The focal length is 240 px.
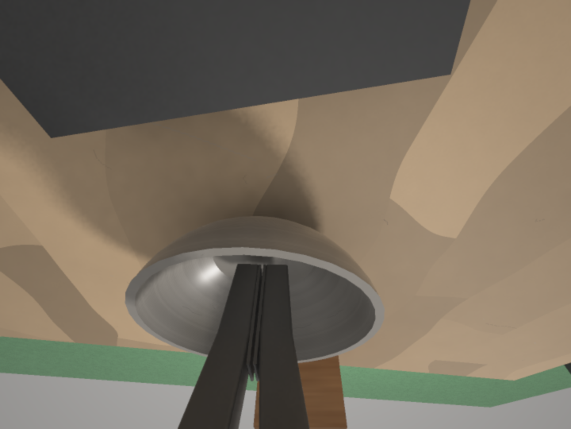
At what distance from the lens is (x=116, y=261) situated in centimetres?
12.3

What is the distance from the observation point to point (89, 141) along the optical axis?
78 millimetres

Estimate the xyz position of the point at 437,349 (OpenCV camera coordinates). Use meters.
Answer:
(0.122, 0.109, 0.196)

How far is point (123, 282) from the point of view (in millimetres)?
136

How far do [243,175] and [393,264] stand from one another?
8.5 centimetres

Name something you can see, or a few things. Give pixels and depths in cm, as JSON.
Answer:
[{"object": "bowl", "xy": [205, 283], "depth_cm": 11.7}]

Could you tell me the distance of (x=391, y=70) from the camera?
4.5 centimetres

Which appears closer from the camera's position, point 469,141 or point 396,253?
point 469,141

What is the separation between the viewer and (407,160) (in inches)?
3.18

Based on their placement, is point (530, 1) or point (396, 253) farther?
point (396, 253)

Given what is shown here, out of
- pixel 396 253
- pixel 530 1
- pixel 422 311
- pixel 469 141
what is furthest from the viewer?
pixel 422 311

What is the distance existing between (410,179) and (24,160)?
13.4cm

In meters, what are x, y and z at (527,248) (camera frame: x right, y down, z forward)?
(0.109, 0.015, 0.109)

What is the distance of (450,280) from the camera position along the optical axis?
128mm

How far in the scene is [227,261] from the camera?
11.4 centimetres

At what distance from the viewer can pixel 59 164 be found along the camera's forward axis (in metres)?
0.085

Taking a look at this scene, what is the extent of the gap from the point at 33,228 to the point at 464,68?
169 millimetres

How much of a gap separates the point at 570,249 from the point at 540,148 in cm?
6.8
